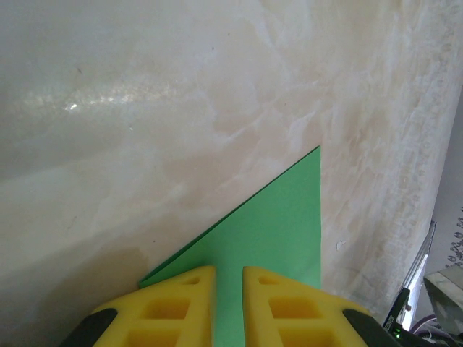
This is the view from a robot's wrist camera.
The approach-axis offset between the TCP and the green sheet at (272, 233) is 0.027 m.
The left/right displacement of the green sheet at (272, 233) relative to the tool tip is 0.018 m right.
